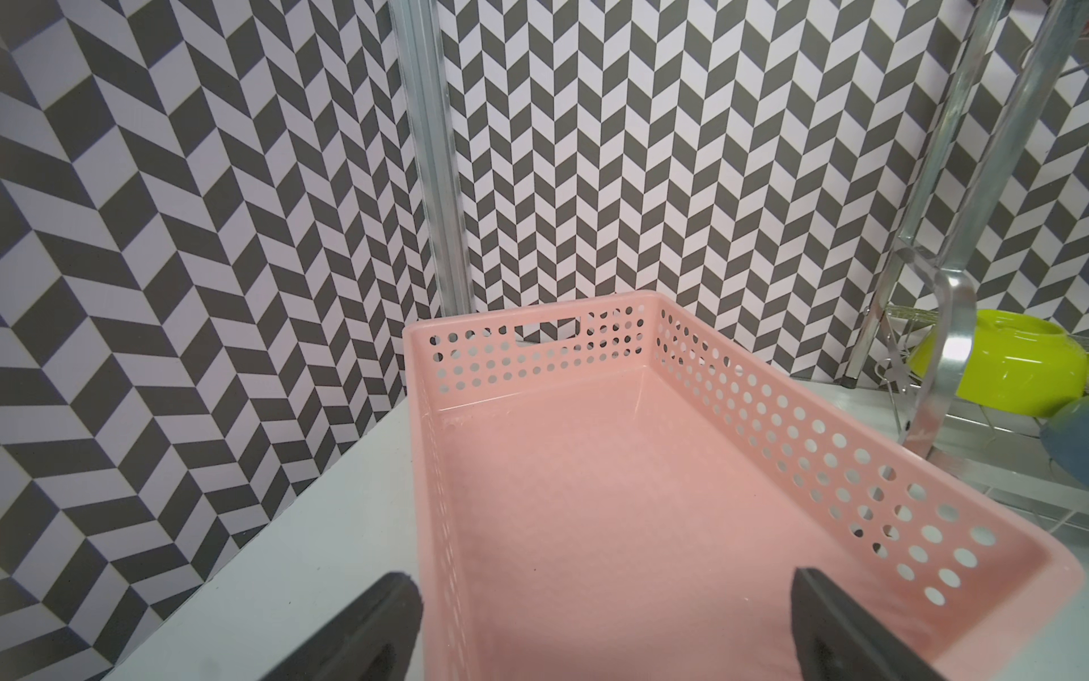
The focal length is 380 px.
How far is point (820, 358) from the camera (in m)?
0.476
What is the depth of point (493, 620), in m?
0.210
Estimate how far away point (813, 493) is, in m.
0.264
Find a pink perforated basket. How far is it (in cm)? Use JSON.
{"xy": [637, 476], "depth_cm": 29.6}
